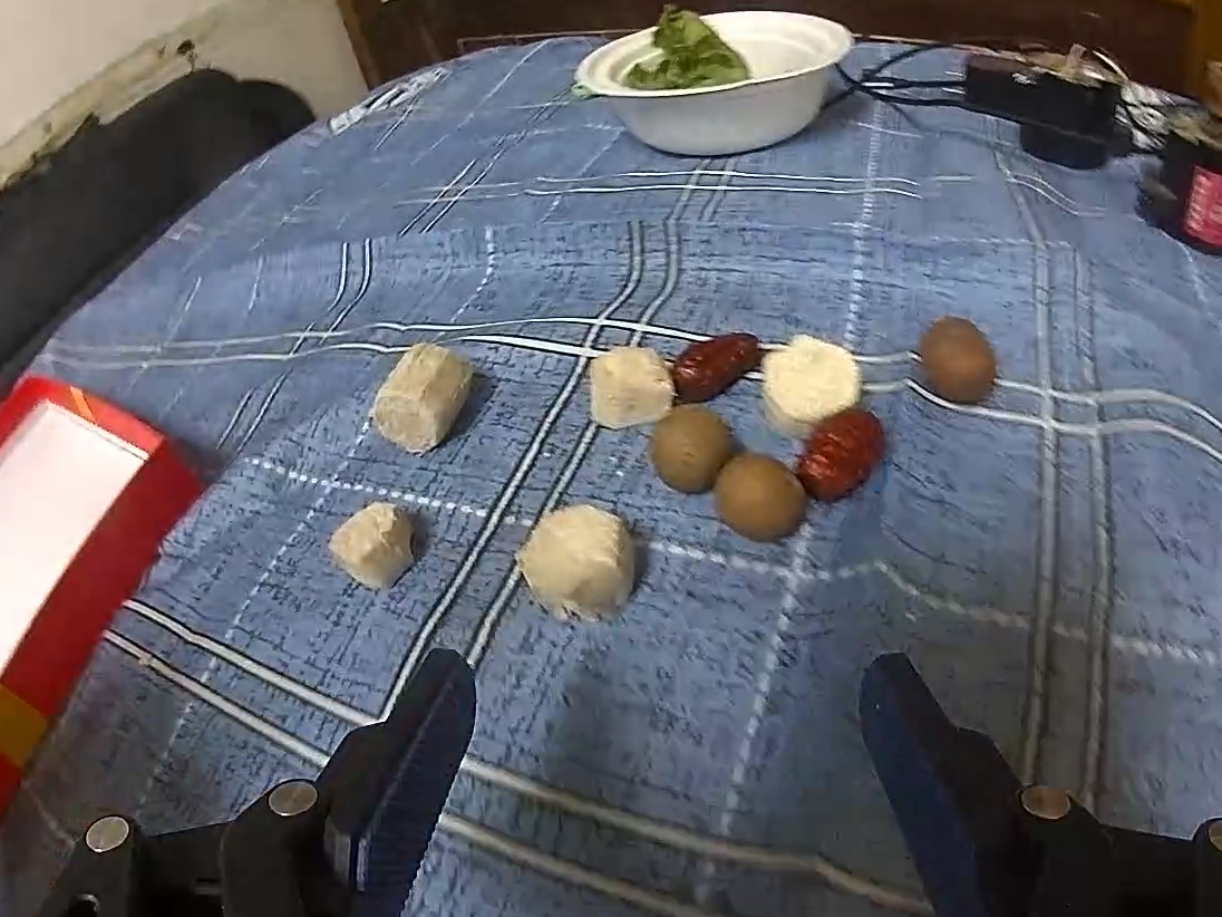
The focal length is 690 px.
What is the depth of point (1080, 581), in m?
0.148
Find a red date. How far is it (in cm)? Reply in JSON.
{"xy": [843, 447], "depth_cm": 17.2}
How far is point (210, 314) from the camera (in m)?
0.329
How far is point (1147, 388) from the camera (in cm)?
18.0
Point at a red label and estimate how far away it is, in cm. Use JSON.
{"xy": [1209, 220], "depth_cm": 22.0}
